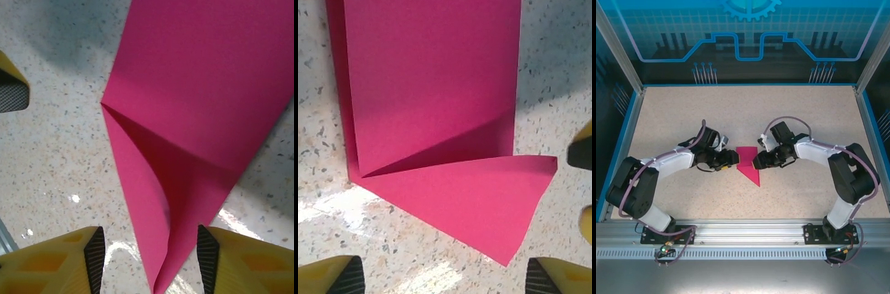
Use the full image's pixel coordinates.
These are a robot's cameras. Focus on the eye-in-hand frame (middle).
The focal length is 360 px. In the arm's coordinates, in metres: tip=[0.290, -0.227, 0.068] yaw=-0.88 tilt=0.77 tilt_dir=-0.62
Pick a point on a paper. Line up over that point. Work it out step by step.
Paper: at (431, 61)
Going straight down, the gripper lands at: (339, 200)
Gap right in the image ≈ 0.042 m
Gap up in the image ≈ 0.049 m
Image right, in the arm's axes = (cos(yaw), sin(yaw)) = (cos(-0.88), sin(-0.88)) = (0.637, -0.771)
Image up, in the arm's axes = (-sin(yaw), cos(yaw)) = (0.771, 0.637)
Move = gap right · image right + gap up · image up = 0.042 · (0.637, -0.771) + 0.049 · (0.771, 0.637) = (0.065, -0.001) m
New position = tip + move = (0.290, -0.227) + (0.065, -0.001) = (0.355, -0.228) m
Length of the move = √(0.065² + (-0.001)²) = 0.065 m
Lined up before moving (within 0.02 m)? 0.065 ≥ 0.02, so no
